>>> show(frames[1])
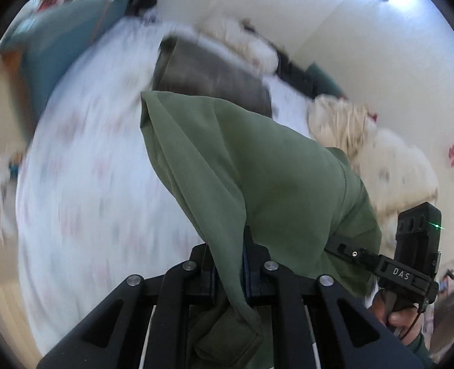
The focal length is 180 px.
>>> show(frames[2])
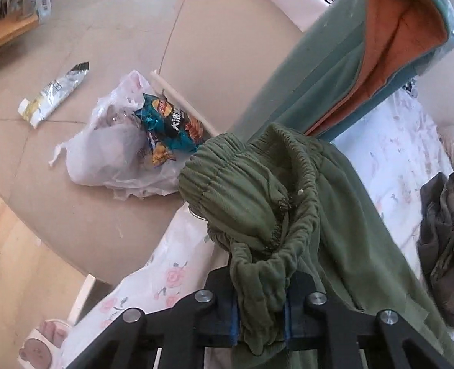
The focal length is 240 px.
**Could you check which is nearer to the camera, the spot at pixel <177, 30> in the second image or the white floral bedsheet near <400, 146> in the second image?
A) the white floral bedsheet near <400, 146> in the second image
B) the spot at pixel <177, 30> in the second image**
A

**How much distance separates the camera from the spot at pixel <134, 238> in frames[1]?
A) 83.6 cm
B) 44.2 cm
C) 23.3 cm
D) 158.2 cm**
C

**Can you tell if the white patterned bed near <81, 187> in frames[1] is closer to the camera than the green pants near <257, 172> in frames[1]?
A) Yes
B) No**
B

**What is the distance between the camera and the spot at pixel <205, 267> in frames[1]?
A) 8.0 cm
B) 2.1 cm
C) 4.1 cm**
A

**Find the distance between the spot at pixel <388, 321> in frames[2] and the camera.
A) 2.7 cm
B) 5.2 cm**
B

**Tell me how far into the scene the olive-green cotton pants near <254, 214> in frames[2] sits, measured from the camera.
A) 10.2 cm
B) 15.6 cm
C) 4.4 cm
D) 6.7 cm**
A

